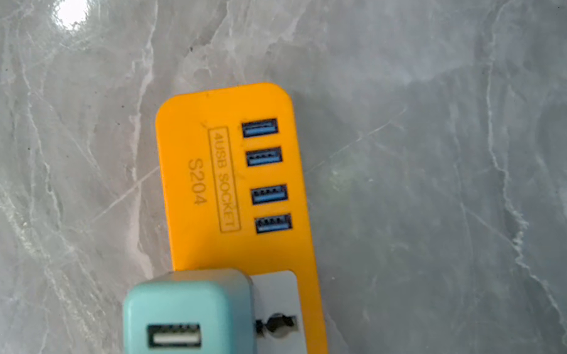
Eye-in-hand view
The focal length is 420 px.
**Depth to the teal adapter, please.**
3.7 inches

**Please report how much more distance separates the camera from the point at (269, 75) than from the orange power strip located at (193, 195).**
1.5 inches

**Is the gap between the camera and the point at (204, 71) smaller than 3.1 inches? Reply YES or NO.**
NO

